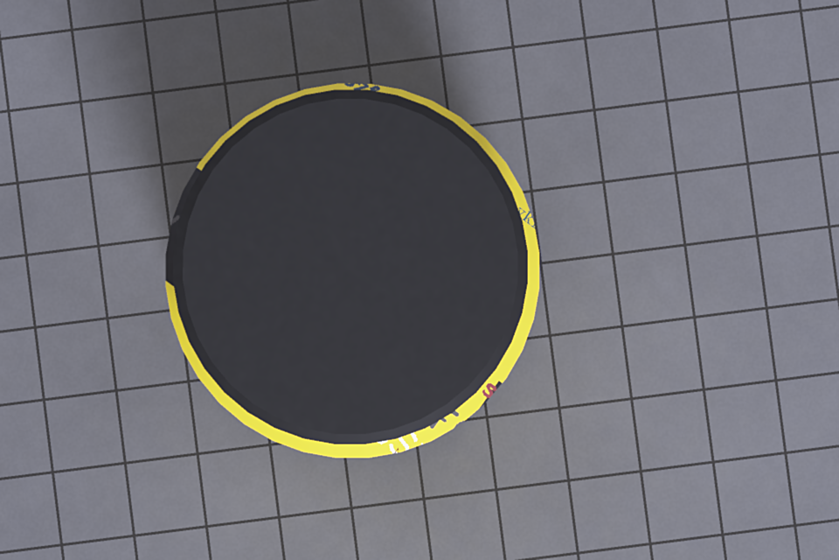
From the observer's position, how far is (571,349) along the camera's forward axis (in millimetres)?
681

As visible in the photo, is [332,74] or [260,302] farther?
[332,74]

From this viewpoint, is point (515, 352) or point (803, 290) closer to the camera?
point (515, 352)

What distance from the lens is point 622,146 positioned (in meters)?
0.683

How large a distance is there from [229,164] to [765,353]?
0.559 feet

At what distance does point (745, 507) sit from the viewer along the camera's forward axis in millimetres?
680

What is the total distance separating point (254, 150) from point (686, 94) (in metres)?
0.154

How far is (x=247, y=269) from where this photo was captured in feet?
1.840

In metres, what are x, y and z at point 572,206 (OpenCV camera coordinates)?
(0.035, -0.017, 0.682)

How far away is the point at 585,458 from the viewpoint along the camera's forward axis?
0.680 m

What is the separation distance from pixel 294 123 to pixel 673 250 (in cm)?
14.7

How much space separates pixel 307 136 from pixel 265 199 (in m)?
0.014

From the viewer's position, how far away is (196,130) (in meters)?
0.683

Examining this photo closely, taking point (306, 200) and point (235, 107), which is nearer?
point (306, 200)

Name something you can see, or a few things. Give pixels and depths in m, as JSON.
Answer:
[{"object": "jar", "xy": [352, 270], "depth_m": 0.561}]

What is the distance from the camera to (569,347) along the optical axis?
26.81 inches

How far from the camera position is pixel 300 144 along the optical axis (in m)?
0.562

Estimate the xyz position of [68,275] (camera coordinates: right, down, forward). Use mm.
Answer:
(-81, -1, 681)
